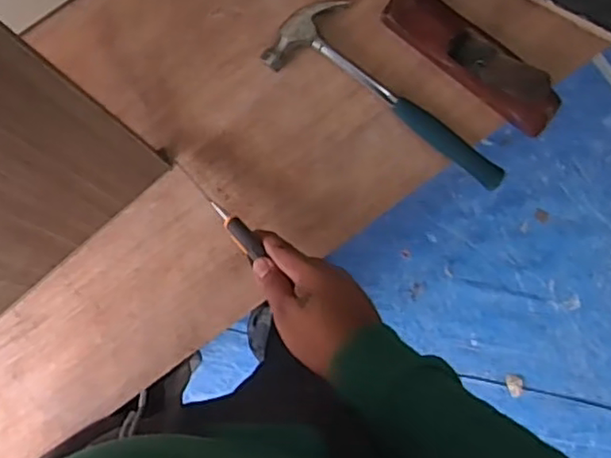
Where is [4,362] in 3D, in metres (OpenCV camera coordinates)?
(-0.293, 0.126, 0.617)

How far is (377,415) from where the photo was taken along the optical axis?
47.5 cm

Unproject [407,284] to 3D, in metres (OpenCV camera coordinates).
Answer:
(0.197, 0.101, 1.276)

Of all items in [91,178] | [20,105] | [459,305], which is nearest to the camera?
[20,105]

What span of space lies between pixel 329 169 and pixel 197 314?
0.630 ft

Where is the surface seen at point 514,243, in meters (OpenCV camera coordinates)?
(0.408, 0.020, 1.276)

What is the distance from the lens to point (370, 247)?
1.27 metres

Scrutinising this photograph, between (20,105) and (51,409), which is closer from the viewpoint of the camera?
(20,105)

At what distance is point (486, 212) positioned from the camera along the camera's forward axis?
127.0cm

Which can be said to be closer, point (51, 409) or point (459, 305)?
point (51, 409)

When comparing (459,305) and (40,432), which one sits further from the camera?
(459,305)

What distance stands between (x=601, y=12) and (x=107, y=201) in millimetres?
517

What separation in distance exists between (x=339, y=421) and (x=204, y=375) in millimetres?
834

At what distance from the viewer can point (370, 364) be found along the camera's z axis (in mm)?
491

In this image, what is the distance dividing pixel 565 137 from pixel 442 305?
0.42m

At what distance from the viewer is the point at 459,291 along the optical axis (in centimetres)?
128.5

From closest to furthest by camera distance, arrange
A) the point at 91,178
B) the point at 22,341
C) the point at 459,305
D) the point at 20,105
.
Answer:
the point at 20,105, the point at 91,178, the point at 22,341, the point at 459,305

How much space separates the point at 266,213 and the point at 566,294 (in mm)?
878

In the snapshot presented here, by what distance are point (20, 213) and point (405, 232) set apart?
0.86 metres

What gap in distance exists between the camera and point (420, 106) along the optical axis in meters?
0.62

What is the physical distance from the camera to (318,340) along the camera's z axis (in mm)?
497

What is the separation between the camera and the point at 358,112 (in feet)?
2.03

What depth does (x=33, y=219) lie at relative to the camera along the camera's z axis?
53.4 centimetres
